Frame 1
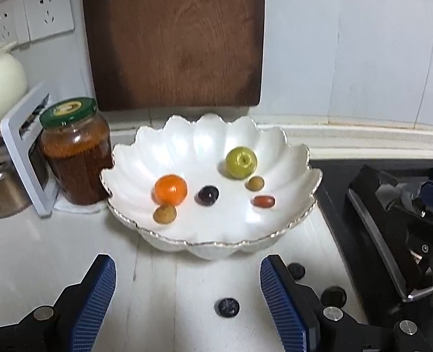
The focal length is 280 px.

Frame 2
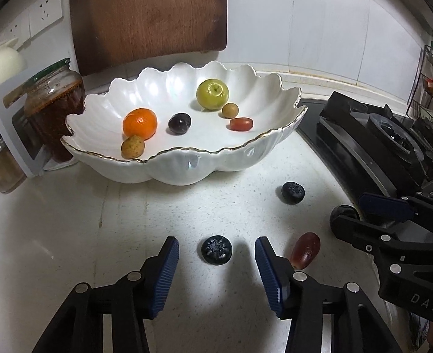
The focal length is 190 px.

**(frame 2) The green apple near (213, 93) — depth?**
9.7 inches.

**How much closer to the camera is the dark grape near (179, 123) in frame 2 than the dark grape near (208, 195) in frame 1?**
5.9 inches.

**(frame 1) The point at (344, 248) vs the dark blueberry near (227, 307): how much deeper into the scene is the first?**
2.7 inches.

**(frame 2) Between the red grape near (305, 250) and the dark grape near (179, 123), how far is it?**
7.4 inches.

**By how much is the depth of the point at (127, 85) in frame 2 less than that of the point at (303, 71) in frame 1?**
7.3 inches.

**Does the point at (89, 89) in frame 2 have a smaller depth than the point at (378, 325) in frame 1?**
No.

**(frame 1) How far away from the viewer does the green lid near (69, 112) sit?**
12.3 inches.

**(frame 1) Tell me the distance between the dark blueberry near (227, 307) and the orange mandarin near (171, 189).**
6.7 inches.

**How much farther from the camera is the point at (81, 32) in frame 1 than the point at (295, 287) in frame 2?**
11.7 inches.

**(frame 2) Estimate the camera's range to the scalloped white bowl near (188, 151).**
4.1 inches.

